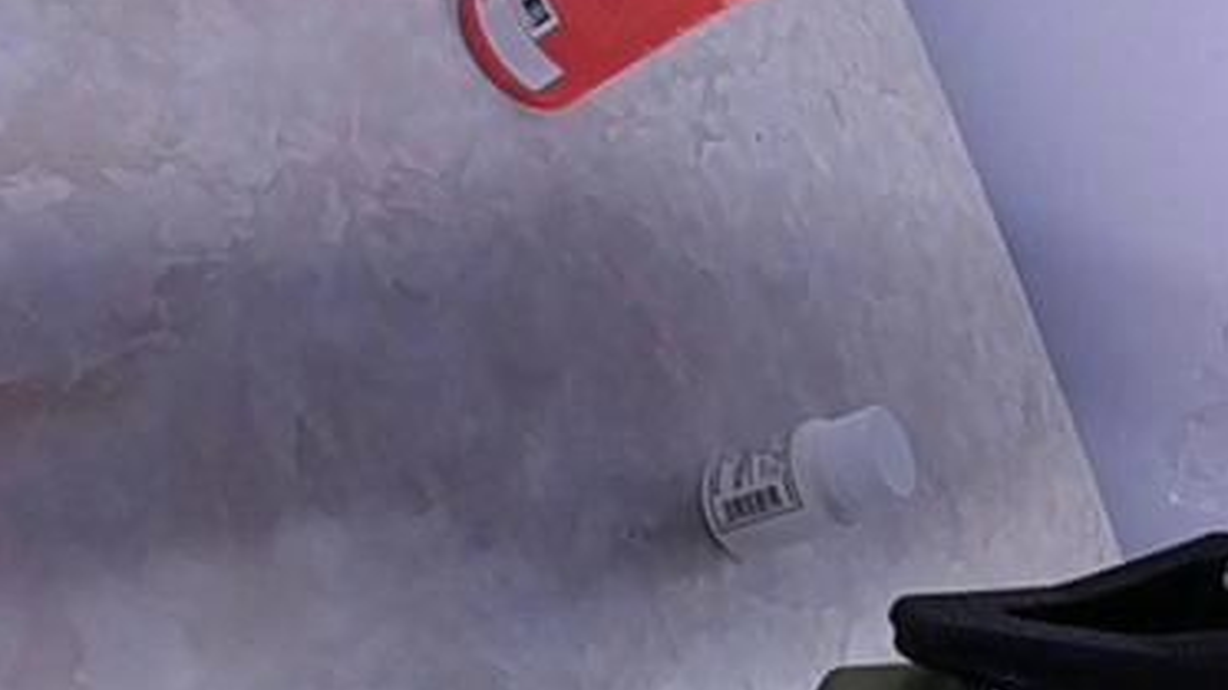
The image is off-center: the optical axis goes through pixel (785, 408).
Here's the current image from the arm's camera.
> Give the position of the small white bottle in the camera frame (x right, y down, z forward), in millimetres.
(4, 23, 335)
